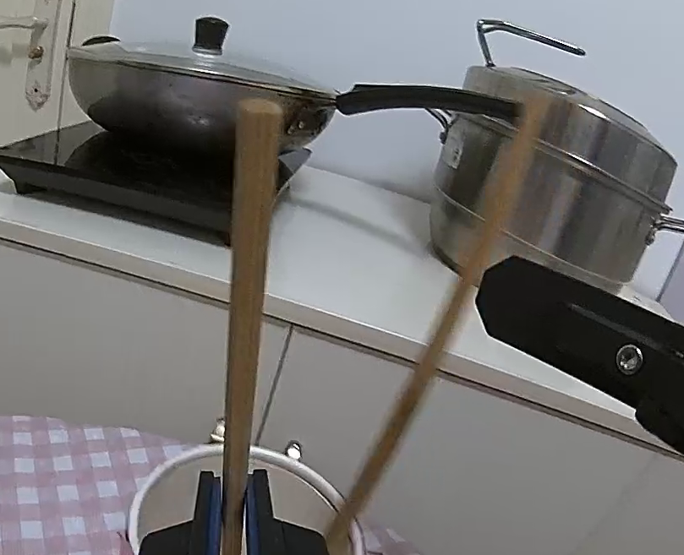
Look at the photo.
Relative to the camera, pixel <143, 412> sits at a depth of 0.444 meters.
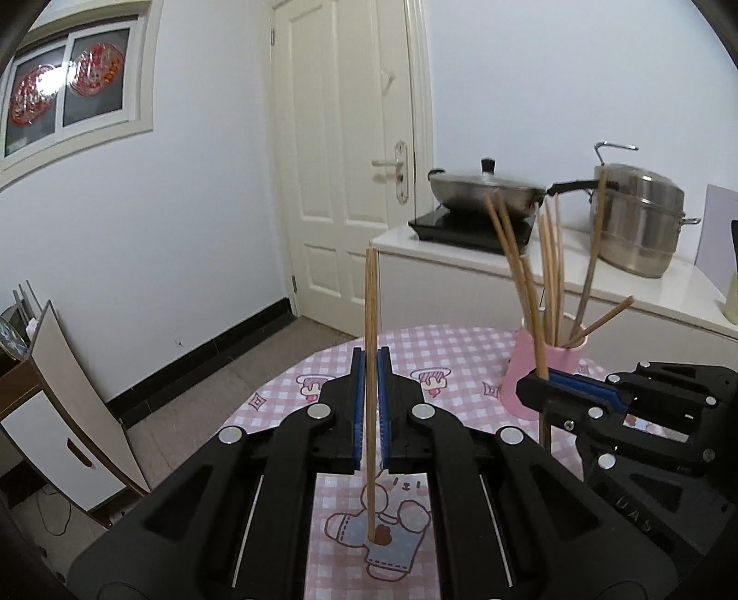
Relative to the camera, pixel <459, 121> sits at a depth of 0.856 meters.
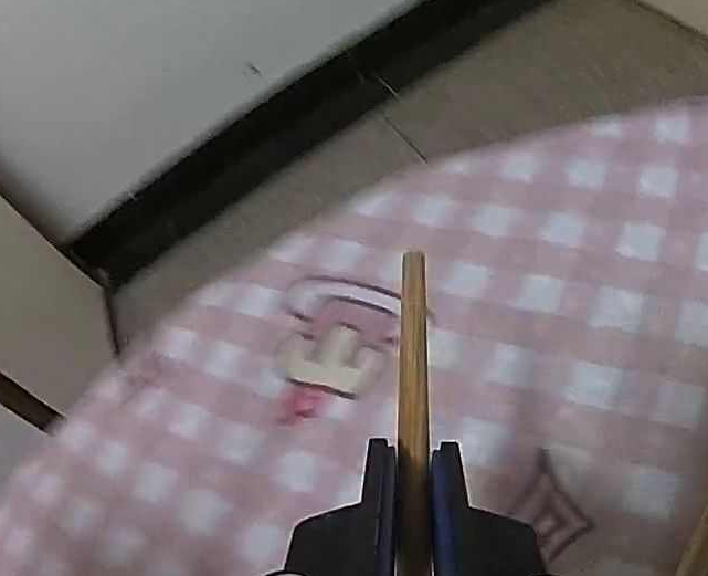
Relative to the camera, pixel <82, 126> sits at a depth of 1.366 meters.
